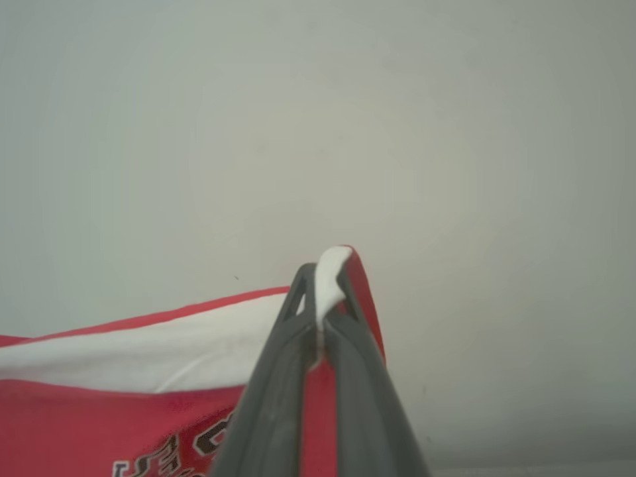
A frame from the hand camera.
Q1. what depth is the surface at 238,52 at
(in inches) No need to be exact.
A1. That's 17 inches.

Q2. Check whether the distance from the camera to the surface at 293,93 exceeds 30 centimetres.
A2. Yes

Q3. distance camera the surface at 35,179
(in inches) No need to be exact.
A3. It's roughly 23 inches from the lens.

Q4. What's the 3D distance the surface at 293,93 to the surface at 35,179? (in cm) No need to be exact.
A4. Just about 50 centimetres.

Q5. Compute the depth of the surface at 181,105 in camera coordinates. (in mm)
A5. It's 470 millimetres away.

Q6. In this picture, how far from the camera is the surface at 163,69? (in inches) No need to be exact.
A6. 18 inches from the camera.

